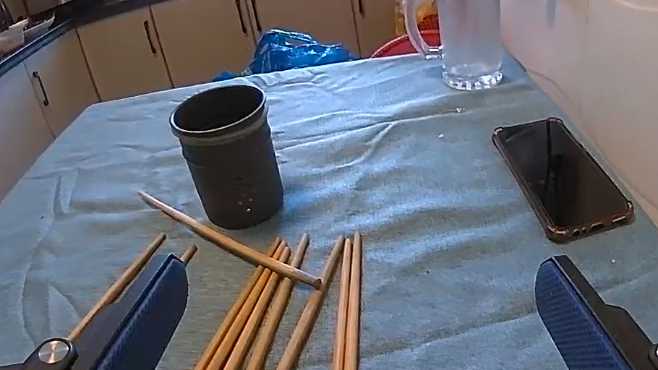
Q: Tell me whether the black phone is left or right of the dark perforated utensil holder @ (228, 160) in the image.
A: Right.
Q: The black phone is staying where it is; to get the wrinkled grey-green cloth @ (442, 355) there, must it go farther from the camera or closer to it?
A: Farther.
Q: Hey, how would you shift the wrinkled grey-green cloth @ (442, 355) so it ends up where the dark perforated utensil holder @ (228, 160) is? Use the camera's left/right, up/down and forward/back. In centimetres, please.
A: Left by 15.0 cm, up by 11.2 cm, forward by 9.3 cm.
Q: Is the dark perforated utensil holder @ (228, 160) over 14 cm across? True or false?
A: False.
Q: To get to the wrinkled grey-green cloth @ (442, 355), does the black phone need to travel up or down in the frame?
A: Down.
